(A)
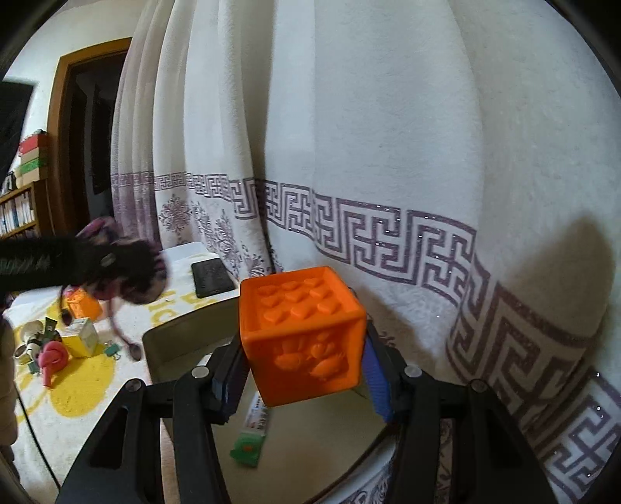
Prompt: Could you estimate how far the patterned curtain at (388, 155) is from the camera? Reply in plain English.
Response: 130 mm or so.

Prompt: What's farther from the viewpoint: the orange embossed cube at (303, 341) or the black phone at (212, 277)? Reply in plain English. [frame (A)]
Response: It's the black phone.

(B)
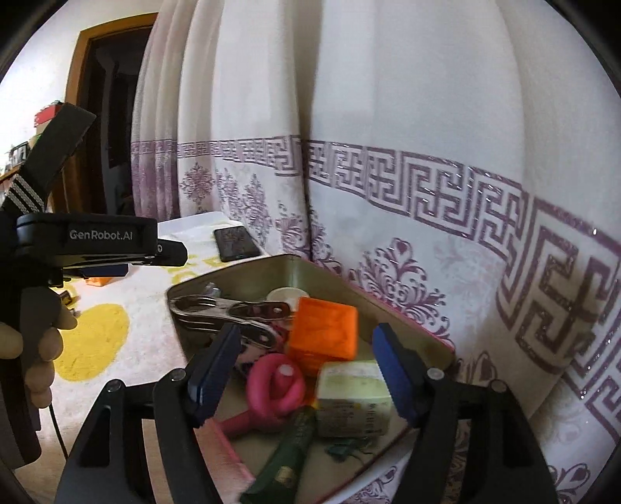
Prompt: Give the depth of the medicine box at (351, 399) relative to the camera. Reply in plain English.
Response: Roughly 130 mm.

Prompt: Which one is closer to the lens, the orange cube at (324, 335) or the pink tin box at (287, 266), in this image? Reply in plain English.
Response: The closer one is the orange cube.

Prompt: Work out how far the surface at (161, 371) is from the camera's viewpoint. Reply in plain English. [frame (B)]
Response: 193 mm from the camera.

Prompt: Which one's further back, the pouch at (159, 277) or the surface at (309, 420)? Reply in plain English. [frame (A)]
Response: That would be the surface at (309, 420).

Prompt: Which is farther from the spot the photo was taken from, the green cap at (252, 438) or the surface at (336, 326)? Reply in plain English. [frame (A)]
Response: the green cap at (252, 438)

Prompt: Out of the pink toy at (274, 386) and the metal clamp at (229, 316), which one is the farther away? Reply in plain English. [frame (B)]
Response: I'd go with the metal clamp.

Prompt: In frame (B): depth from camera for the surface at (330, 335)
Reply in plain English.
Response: The surface at (330, 335) sits about 185 mm away.

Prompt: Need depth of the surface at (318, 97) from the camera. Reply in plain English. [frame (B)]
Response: 225 mm from the camera.

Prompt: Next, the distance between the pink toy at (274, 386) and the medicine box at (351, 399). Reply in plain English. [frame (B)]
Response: Close to 59 mm.

